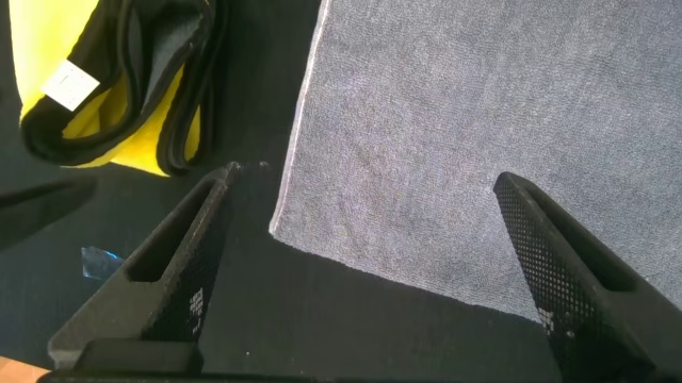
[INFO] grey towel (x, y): (458, 127)
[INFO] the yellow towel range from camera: 23.1 cm
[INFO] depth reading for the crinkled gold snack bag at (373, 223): Not in frame
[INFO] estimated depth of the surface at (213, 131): 27.4 cm
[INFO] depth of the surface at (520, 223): 11.0 cm
